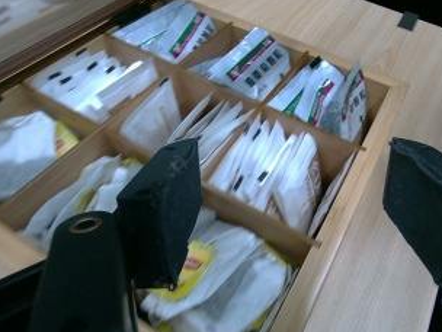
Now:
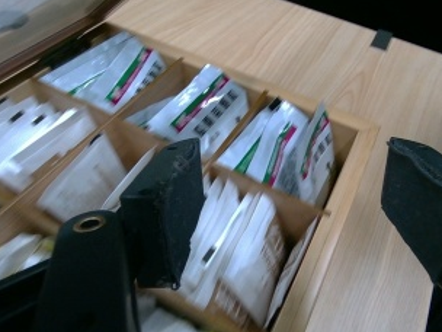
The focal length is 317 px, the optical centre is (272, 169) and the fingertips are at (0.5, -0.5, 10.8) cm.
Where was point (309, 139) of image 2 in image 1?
[347, 90]
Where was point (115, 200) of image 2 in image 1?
[178, 136]
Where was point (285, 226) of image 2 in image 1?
[324, 164]
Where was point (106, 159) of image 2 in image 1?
[169, 103]
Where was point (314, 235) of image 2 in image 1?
[350, 169]
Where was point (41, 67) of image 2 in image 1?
[112, 25]
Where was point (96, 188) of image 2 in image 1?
[159, 128]
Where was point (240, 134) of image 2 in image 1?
[285, 86]
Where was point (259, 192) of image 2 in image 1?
[303, 132]
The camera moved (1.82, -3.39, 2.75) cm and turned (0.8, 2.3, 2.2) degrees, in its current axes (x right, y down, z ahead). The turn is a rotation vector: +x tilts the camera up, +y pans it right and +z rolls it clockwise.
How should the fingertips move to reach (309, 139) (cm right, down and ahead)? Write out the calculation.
In image 1: (347, 90)
Lens distortion: small
Without the rotation = (347, 90) rotated by (-0.8, -2.3, -2.2) degrees = (330, 93)
Disparity in y = 93 - 139 = -46 px
Pixels from centre = 93 - 169 = -76 px
Depth = (focal length * move down - pixels from centre * move ahead) / disparity = (317 * (-3.39) - (-76) * 2.75) / (-46) = (-1074.63 - (-209)) / (-46) = -865.63 / (-46) = 18.8 cm
Right of the camera = (x - centre x) * depth / focal length = (309 - 272) * 18.8 / 317 = 2.2 cm
Down from the camera = (y - centre y) * depth / focal length = (139 - 169) * 18.8 / 317 = -1.8 cm
Offset = (right, down, depth) - fingertips = (2.2, -1.8, 18.8) - (0.5, -0.5, 10.8) = (1.7, -1.3, 8.0) cm
Between the fingers? no
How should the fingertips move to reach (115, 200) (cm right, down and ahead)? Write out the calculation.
In image 1: (178, 136)
Lens distortion: small
Without the rotation = (178, 136) rotated by (-0.8, -2.3, -2.2) degrees = (163, 144)
Disparity in y = 144 - 200 = -56 px
Pixels from centre = 144 - 169 = -25 px
Depth = (focal length * move down - pixels from centre * move ahead) / disparity = (317 * (-3.39) - (-25) * 2.75) / (-56) = (-1074.63 - (-68.75)) / (-56) = -1005.88 / (-56) = 18.0 cm
Right of the camera = (x - centre x) * depth / focal length = (115 - 272) * 18.0 / 317 = -8.9 cm
Down from the camera = (y - centre y) * depth / focal length = (200 - 169) * 18.0 / 317 = 1.8 cm
Offset = (right, down, depth) - fingertips = (-8.9, 1.8, 18.0) - (0.5, -0.5, 10.8) = (-9.4, 2.3, 7.2) cm
Between the fingers? no
